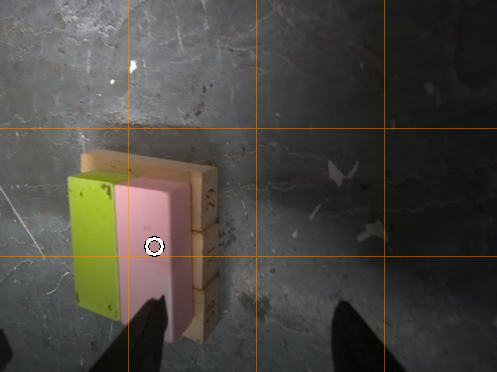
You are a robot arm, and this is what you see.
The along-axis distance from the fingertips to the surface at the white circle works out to 29 mm.
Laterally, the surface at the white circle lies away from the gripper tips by 37 mm left.
